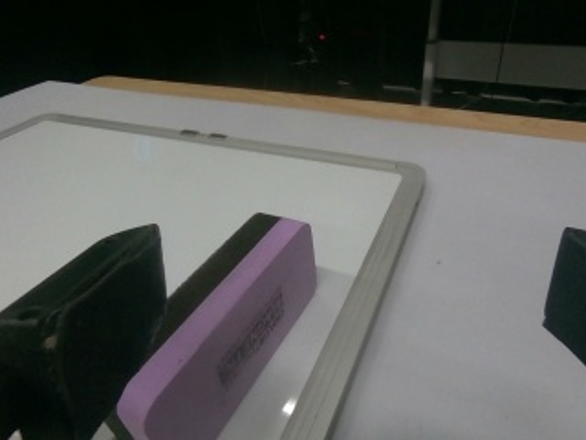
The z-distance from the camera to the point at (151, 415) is 13.0 cm.
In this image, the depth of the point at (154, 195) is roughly 32.0 cm.
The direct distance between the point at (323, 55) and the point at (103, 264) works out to 220.4 cm.
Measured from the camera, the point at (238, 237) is 19.0 cm away.
